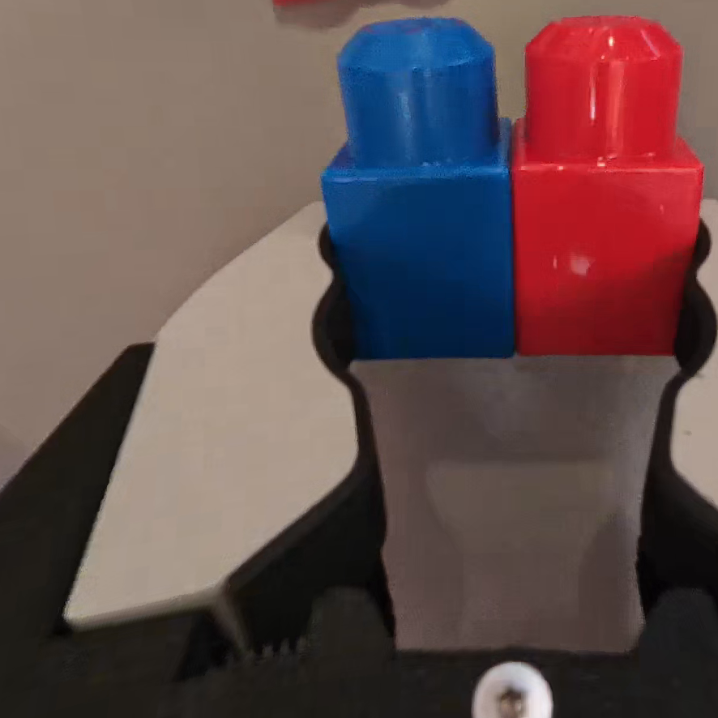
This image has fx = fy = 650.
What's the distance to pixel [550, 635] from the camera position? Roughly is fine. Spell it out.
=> twenty centimetres
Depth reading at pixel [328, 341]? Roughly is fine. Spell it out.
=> ten centimetres
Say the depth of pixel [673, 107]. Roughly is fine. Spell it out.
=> nine centimetres
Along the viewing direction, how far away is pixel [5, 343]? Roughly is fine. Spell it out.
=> twenty-two centimetres
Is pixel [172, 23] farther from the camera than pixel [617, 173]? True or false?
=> true
